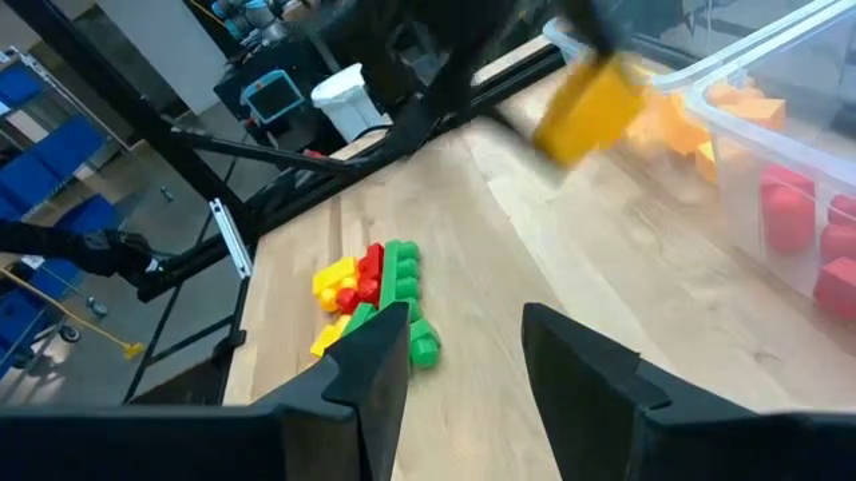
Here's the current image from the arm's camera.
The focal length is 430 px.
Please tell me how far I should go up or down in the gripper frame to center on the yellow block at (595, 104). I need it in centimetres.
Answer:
Up by 4.3 cm.
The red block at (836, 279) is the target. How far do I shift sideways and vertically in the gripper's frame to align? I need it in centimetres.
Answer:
Right by 25.7 cm / down by 6.6 cm.
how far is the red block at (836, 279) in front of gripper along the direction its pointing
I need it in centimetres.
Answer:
15.9 cm.
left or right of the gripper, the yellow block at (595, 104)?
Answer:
Right.
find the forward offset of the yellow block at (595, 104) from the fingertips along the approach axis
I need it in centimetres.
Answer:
15.8 cm.
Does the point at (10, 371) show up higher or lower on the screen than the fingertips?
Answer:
Lower.
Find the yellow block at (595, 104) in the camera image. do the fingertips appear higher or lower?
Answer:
Lower.
